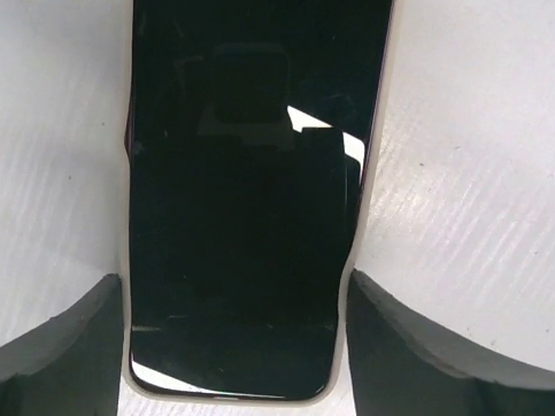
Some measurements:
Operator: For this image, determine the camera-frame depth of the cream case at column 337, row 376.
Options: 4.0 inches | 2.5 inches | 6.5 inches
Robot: 6.5 inches
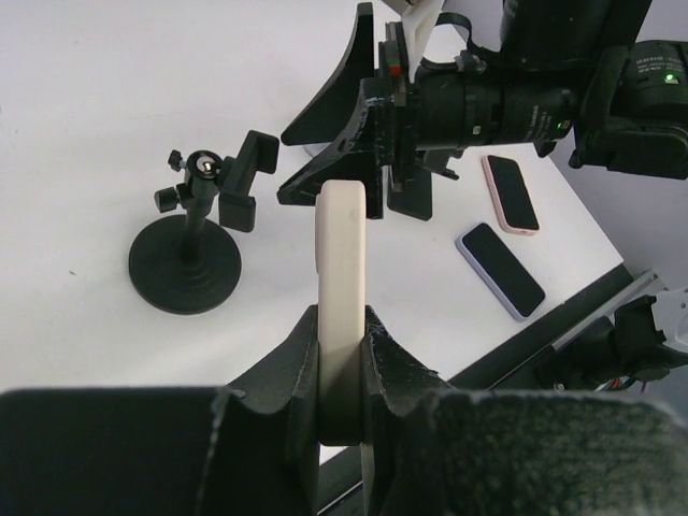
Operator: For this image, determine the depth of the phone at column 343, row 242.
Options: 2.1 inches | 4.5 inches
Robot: 4.5 inches
